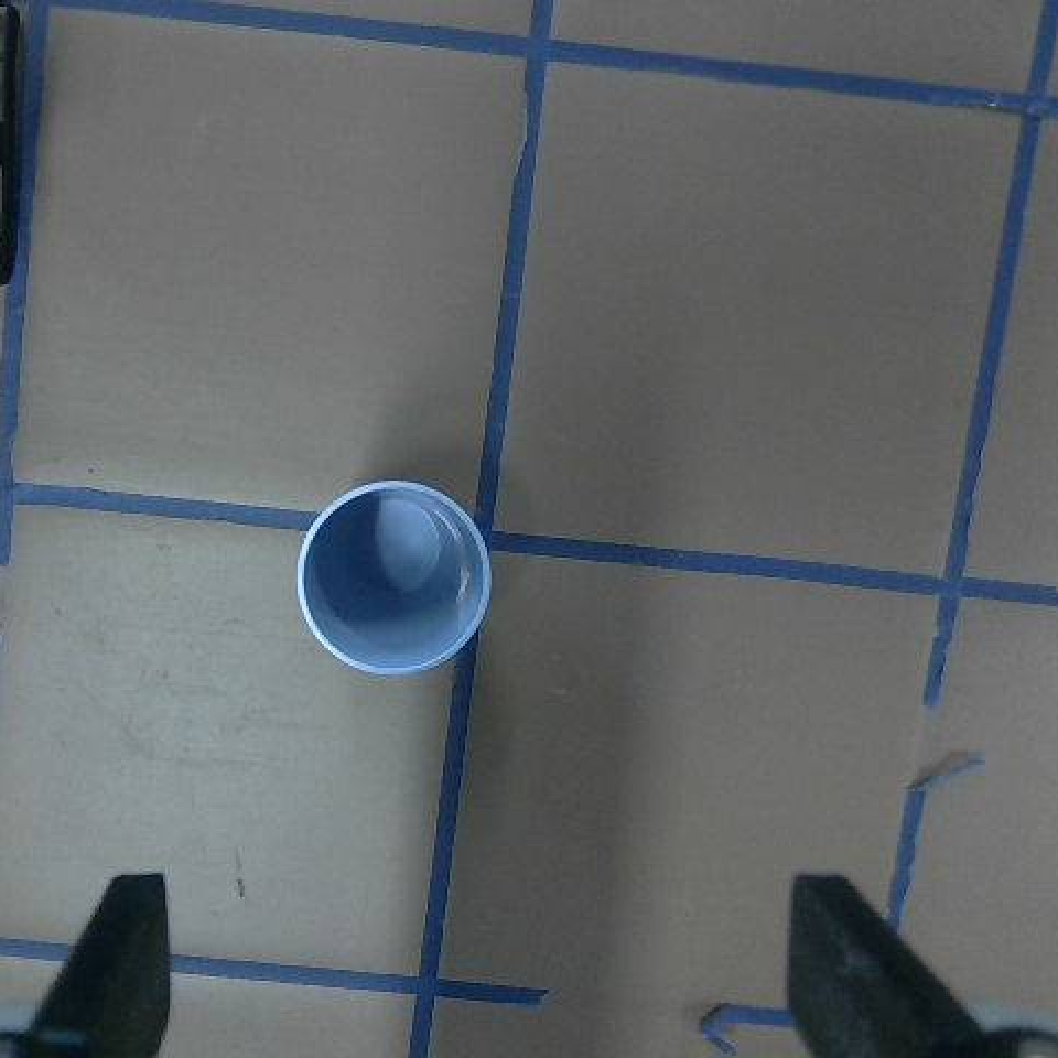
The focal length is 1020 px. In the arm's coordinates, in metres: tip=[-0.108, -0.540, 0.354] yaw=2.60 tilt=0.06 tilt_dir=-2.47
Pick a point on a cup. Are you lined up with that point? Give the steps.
Cup: pixel (393, 560)
Where the gripper would land: (408, 616)
Offset right in the image ≈ -0.006 m
Offset up in the image ≈ 0.025 m
Image right, in the arm's axes = (cos(yaw), sin(yaw)) = (cos(2.60), sin(2.60)) = (-0.857, 0.516)
Image up, in the arm's axes = (-sin(yaw), cos(yaw)) = (-0.516, -0.857)
Move = offset right × image right + offset up × image up = -0.006 × (-0.857, 0.516) + 0.025 × (-0.516, -0.857) = (-0.008, -0.025) m
New position = tip + move = (-0.108, -0.540) + (-0.008, -0.025) = (-0.116, -0.565) m
Distance to move = √((-0.008)² + (-0.025)²) = 0.026 m
Lined up (within 0.02 m)? 0.026 ≥ 0.02, so no
